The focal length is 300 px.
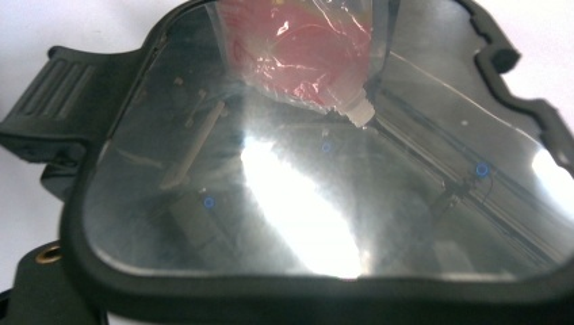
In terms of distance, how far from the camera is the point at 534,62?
0.178 meters

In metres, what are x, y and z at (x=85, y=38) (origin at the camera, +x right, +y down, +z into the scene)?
(-0.155, -0.095, 0.226)

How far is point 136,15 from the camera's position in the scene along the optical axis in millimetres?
239

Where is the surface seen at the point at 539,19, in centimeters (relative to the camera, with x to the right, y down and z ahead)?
(17.4, -9.8, 20.2)

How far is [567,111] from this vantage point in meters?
0.156

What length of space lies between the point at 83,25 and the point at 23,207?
16.5 cm

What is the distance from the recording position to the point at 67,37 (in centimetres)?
22.9

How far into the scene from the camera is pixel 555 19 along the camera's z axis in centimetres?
20.0

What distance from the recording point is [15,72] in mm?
209

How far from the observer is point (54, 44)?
225 millimetres

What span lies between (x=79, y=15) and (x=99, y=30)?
0.120 feet

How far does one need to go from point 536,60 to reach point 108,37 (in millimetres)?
295

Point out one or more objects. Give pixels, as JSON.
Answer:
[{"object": "glossy lid", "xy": [305, 190]}]

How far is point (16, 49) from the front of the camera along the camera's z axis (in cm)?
22.4
